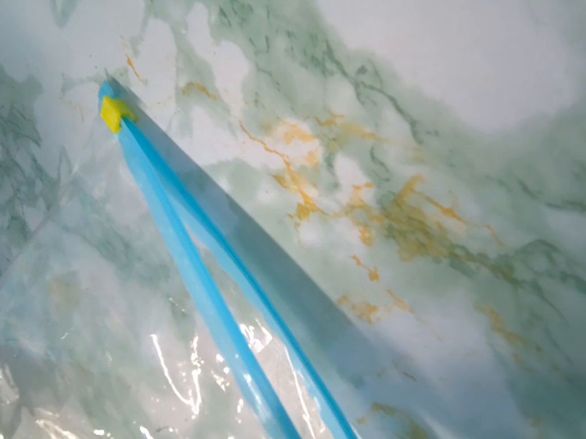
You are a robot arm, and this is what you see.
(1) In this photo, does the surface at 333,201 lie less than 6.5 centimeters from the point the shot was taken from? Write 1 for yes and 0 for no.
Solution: 0
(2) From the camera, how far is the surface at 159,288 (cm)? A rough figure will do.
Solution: 15
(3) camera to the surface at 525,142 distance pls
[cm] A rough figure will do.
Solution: 10
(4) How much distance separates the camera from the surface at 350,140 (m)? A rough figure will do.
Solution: 0.12
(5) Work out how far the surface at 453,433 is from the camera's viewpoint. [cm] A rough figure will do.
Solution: 11
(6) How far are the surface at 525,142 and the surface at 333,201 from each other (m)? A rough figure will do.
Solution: 0.05
